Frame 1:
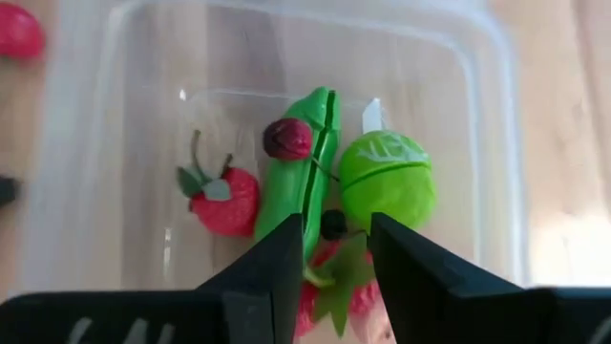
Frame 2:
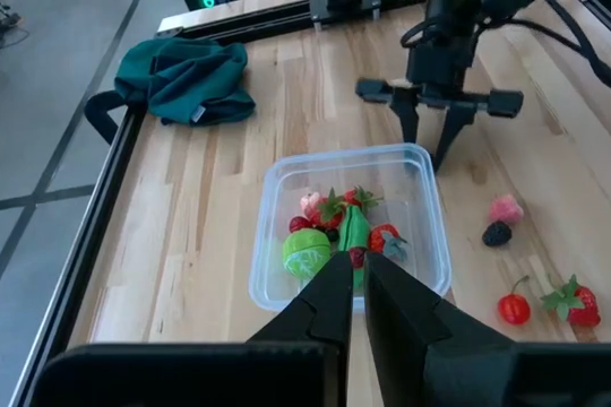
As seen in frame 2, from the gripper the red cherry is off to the right.
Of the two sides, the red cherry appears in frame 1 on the left.
